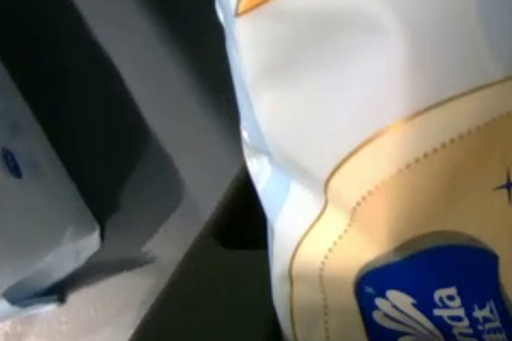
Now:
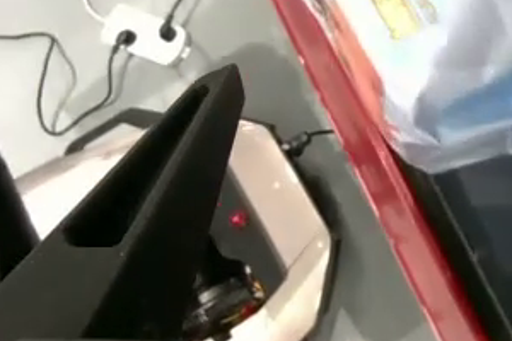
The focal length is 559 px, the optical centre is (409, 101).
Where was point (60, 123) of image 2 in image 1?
out of view
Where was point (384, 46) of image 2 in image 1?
out of view
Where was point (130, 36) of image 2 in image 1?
out of view
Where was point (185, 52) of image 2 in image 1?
out of view
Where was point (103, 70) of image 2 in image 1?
out of view
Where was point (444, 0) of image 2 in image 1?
out of view
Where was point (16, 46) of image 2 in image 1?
out of view
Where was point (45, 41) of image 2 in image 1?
out of view
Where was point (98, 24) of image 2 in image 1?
out of view
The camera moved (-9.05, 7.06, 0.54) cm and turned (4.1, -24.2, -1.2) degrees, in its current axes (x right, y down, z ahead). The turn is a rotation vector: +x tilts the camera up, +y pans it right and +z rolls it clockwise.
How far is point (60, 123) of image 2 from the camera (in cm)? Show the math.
Same point in image 1: out of view, so can't triangulate
Depth ~ 120.3 cm
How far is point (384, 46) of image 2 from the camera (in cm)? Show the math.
Same point in image 1: out of view, so can't triangulate
Depth ~ 13.8 cm
